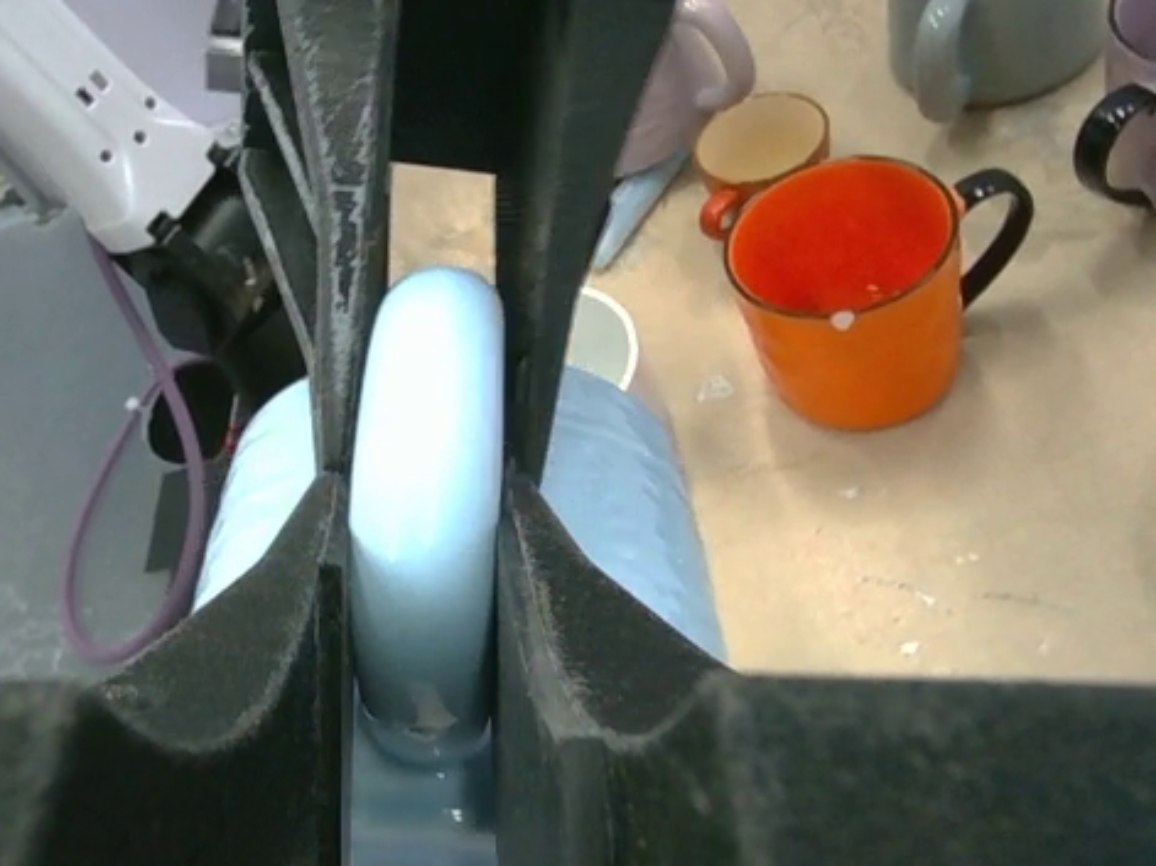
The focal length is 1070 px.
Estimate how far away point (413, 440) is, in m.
0.118
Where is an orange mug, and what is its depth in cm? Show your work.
Pixel: (840, 241)
Edge pixels: (751, 336), (1028, 224)
Size in pixels = sqrt((1028 - 751)^2 + (336 - 224)^2) = 299 px
True size ≈ 12.6 cm
Depth = focal length * true size / size in pixels = 1070 * 12.6 / 299 = 45.1 cm
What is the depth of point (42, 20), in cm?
45.4
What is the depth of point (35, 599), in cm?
59.9
